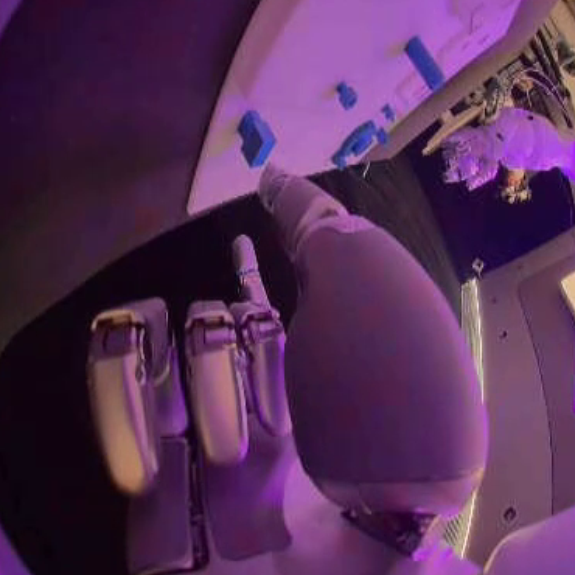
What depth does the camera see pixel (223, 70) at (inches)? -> 3.5
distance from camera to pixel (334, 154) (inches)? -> 11.4
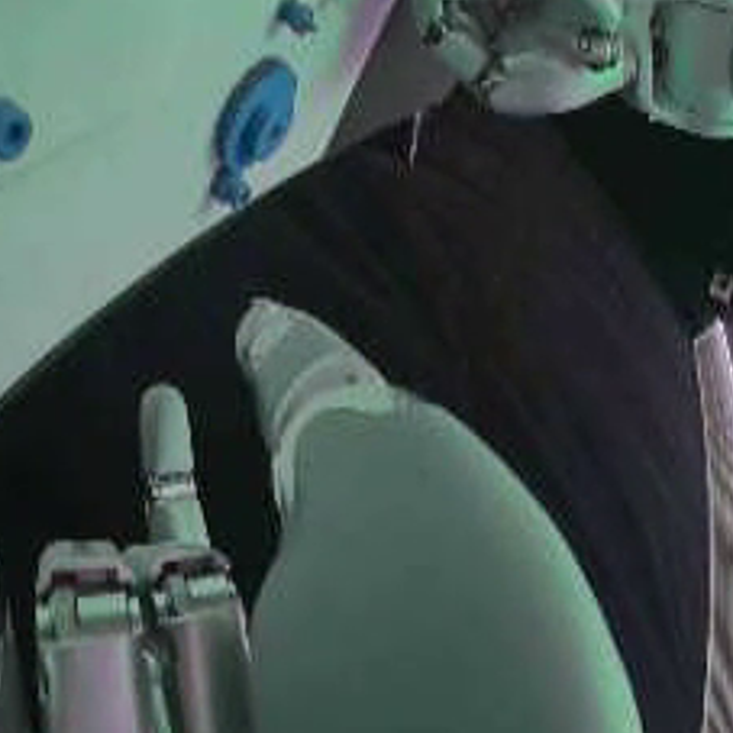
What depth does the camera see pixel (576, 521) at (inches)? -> 38.2
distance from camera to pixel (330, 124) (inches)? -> 14.8
